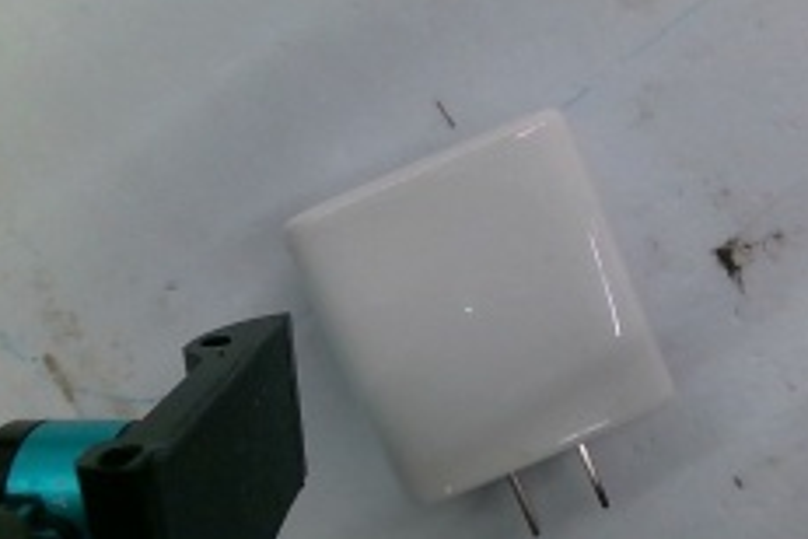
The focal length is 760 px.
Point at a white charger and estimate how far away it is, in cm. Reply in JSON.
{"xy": [463, 271], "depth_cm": 13.3}
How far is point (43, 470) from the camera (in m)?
0.078
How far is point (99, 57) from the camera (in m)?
0.128
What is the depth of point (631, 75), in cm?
13.0
